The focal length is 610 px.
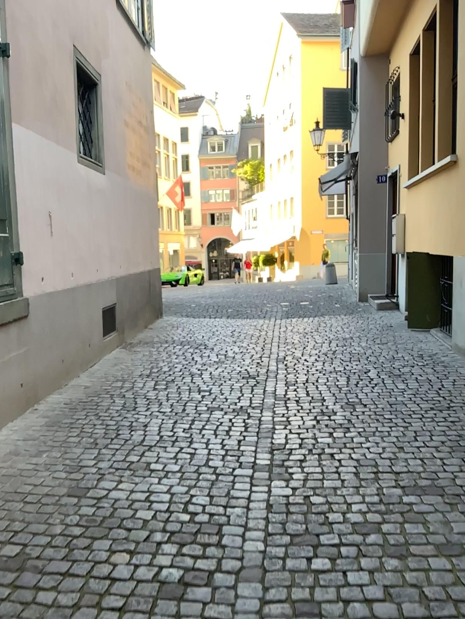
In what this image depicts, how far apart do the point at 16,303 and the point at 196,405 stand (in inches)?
62.3

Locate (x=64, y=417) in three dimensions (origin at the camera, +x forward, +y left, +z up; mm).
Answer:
(4486, 1245, -800)

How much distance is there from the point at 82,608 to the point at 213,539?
27.0 inches

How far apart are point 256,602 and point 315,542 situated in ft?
1.65

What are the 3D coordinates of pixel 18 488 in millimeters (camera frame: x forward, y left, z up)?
(3179, 1126, -946)

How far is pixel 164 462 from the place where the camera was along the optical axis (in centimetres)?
359

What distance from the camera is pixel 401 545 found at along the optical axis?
254cm

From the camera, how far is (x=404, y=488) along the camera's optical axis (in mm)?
3121

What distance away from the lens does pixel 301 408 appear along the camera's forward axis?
4687mm

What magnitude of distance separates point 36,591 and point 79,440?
70.0 inches

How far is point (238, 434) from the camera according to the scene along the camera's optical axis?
13.5ft

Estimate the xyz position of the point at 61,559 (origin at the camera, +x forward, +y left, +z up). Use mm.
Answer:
(2470, 699, -1026)

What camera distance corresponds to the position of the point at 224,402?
491cm

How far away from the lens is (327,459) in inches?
142

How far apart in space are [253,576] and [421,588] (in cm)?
62

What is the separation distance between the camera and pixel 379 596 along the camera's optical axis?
2177mm

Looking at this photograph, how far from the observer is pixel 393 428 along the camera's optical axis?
13.4ft
